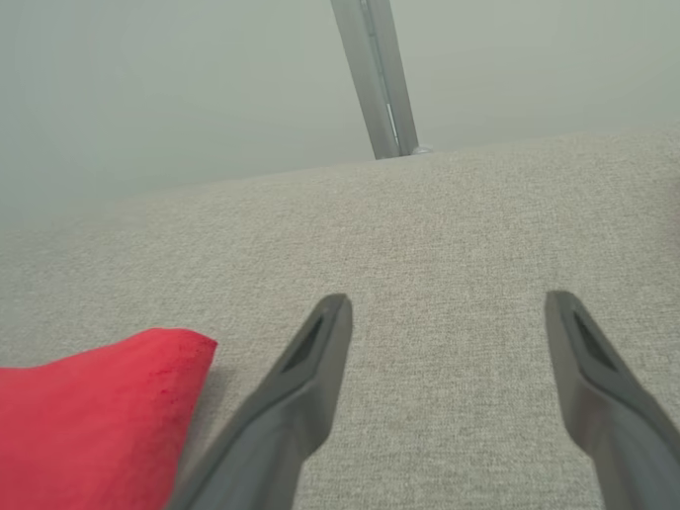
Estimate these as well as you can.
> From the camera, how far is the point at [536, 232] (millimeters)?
271 millimeters.
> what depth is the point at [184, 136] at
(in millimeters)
829 millimeters.
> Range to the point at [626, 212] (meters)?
0.265 meters.
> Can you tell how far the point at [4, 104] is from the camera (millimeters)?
867 millimeters.
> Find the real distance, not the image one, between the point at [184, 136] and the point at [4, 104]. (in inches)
11.5 inches.
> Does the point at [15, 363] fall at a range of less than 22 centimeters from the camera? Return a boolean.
False
